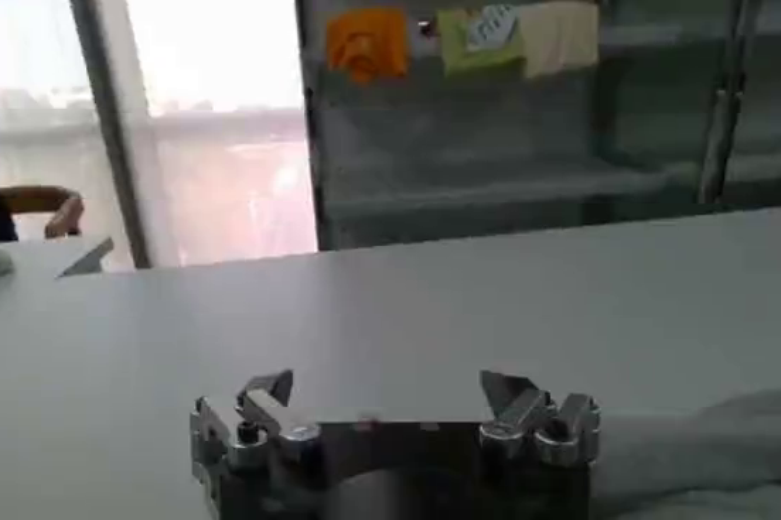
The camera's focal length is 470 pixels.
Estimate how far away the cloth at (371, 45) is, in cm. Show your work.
Real size: about 17.8 cm
Endpoints: (327, 45), (406, 45)
Apparent size = 406 - 327 = 79 px
Distance = focal length * real size / apparent size = 470 * 17.8 / 79 = 105.9 cm
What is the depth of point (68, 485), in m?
0.269
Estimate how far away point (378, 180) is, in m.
1.347
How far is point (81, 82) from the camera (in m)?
1.582
